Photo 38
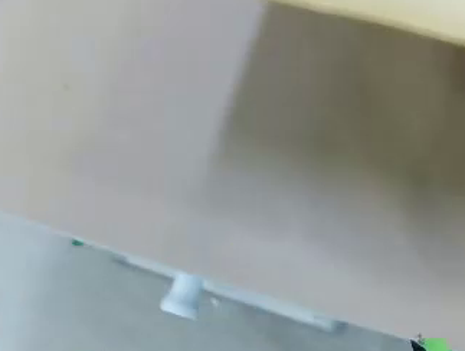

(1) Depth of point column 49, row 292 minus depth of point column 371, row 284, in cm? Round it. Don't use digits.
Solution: Seventy-nine centimetres
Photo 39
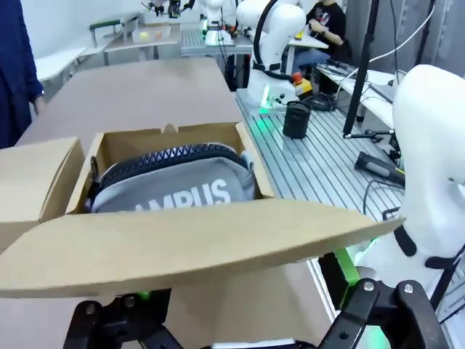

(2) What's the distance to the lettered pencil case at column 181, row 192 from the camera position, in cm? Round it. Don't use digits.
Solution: Thirty-three centimetres
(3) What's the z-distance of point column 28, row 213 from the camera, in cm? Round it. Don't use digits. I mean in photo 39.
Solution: Twenty-five centimetres
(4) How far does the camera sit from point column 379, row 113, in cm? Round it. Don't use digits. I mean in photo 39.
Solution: Eighty centimetres
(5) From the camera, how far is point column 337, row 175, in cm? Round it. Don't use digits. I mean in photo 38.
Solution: Twenty-six centimetres
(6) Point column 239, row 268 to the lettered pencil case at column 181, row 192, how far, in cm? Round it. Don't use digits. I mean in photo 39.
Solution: Twenty-five centimetres
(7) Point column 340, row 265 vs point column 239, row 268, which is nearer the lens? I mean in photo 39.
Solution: Point column 239, row 268
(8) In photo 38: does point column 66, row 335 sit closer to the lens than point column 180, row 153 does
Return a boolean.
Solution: False
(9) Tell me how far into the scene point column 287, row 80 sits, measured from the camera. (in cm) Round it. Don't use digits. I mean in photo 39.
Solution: Ninety-three centimetres
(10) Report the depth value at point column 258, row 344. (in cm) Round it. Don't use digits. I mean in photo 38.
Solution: Ninety-seven centimetres
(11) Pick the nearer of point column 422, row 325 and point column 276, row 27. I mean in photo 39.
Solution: Point column 422, row 325
